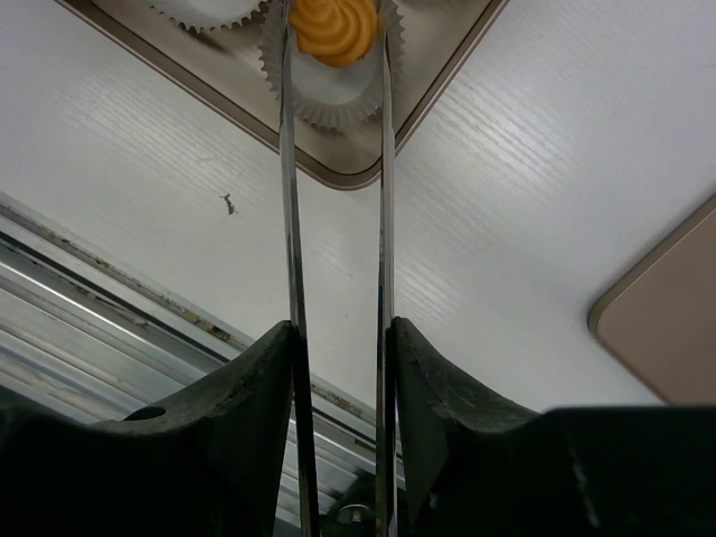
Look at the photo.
gripper tip distance to the paper cup at <333, 97>: 141 millimeters
